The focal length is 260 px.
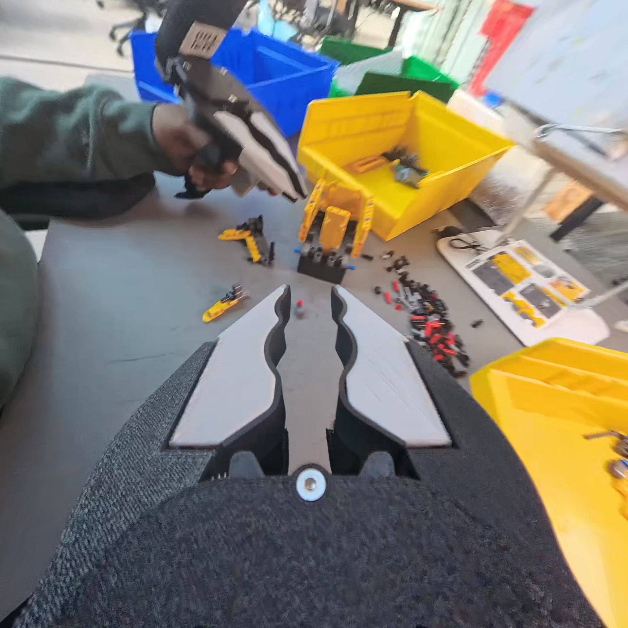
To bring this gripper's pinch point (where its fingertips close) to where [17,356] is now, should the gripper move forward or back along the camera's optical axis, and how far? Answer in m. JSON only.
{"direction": "forward", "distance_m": 0.040}

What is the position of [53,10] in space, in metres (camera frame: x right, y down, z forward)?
(-2.474, -2.880, 2.499)

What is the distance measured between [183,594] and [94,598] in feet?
0.042

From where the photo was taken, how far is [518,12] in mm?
3296

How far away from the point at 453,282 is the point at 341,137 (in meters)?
0.303

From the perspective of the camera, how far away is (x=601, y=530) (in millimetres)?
217

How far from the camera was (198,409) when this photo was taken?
7.0cm

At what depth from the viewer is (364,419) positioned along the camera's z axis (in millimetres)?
68

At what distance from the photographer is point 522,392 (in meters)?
0.244

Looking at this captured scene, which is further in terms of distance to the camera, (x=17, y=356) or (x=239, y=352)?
(x=17, y=356)

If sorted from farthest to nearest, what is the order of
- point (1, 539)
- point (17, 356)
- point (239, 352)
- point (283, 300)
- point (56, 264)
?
point (56, 264) > point (17, 356) > point (1, 539) > point (283, 300) > point (239, 352)

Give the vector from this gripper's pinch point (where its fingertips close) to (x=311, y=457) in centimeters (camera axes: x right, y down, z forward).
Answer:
(-0.2, 13.0, 5.9)

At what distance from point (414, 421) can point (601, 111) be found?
364 millimetres

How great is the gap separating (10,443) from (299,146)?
1.476 ft

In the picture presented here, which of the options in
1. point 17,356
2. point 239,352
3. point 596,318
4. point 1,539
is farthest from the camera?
point 596,318

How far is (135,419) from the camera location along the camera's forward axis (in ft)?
0.231

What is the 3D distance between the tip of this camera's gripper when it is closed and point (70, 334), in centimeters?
22.8

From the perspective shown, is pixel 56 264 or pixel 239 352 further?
pixel 56 264

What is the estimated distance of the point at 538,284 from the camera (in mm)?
379

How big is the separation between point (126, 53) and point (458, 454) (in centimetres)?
355.3

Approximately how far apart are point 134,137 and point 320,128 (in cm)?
25.5

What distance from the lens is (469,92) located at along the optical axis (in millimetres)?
3639

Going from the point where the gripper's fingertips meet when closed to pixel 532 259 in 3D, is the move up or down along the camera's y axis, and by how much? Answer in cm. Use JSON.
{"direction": "up", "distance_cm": 7.4}

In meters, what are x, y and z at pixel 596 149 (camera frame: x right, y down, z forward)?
(0.266, -0.155, 0.248)

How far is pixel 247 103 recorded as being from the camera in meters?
0.274

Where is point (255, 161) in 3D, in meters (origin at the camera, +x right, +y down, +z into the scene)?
(-0.055, -0.145, 0.249)

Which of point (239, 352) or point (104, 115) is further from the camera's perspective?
point (104, 115)
